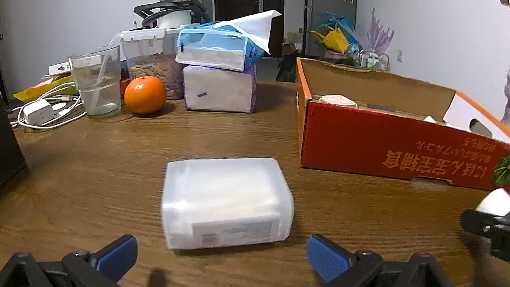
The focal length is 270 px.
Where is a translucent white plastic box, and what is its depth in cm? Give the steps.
Position in the image: (226, 202)
Edges: (161, 207), (292, 196)
Size in the image = √((292 − 161)² + (207 − 196)²) = 131 px
Actual size ≈ 8.3 cm
Distance = focal length × actual size / size in the image = 270 × 8.3 / 131 = 17.1 cm
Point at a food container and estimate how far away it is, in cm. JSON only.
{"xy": [149, 57], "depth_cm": 40.0}
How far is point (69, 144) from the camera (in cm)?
32.4
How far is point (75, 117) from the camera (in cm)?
39.4
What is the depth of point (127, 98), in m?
0.37
